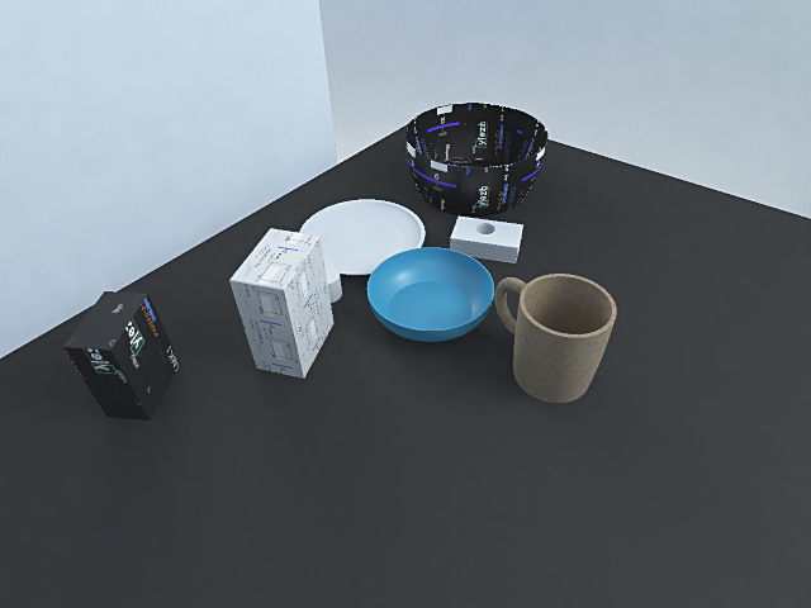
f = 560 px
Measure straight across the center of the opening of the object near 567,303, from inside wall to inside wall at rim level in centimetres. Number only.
6.4
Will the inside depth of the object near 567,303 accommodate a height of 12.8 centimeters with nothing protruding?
no
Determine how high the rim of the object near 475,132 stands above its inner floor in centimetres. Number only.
6.8
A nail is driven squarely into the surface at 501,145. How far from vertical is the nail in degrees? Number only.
73
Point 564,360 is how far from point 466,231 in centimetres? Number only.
22.0
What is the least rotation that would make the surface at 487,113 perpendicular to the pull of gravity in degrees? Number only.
87
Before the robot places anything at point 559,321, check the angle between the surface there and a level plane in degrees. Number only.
87
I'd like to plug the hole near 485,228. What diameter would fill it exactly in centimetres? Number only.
2.1
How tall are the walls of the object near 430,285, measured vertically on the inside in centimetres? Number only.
2.8
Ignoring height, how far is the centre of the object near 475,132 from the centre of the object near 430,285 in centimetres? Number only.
22.9
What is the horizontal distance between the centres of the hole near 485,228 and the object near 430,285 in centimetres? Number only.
11.9
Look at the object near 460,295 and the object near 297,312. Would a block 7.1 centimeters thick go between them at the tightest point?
no
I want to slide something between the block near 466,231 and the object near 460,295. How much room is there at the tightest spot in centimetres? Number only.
3.4
